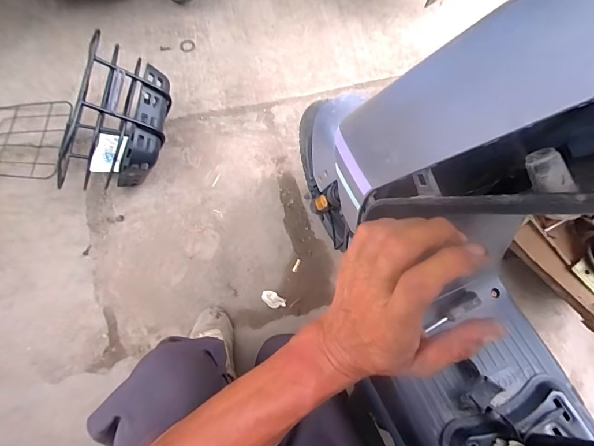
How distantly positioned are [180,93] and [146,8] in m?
0.346

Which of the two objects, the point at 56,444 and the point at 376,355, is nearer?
the point at 376,355

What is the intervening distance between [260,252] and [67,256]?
0.512 meters

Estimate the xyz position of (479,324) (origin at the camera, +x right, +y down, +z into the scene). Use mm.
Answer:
(116, 64, 225)

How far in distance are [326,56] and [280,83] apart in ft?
0.599

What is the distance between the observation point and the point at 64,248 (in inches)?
36.70

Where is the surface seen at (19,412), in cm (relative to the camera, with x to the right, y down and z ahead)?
(-65.2, 44.3, 80.7)

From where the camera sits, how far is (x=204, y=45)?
45.31 inches

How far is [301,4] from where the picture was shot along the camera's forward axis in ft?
3.970

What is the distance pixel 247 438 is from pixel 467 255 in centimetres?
22.4

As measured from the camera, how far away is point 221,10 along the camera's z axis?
1.198 meters

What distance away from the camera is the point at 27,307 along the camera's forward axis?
853mm

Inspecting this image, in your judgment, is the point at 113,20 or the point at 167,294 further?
the point at 113,20

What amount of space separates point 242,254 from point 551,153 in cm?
80.3

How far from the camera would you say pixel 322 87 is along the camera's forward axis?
111.3 cm

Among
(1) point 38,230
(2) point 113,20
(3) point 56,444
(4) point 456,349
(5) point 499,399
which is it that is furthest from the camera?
(2) point 113,20

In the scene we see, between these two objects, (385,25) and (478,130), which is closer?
(478,130)

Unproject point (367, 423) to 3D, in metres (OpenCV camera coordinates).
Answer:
(0.121, 0.347, 0.610)

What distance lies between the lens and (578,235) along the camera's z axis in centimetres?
86.0

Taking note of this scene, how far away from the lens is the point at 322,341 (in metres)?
0.299

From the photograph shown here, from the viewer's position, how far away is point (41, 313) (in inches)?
33.63

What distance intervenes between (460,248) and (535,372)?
1.524 ft

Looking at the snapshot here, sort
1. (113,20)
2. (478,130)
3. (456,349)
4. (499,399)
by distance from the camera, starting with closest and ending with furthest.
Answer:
(478,130), (456,349), (499,399), (113,20)
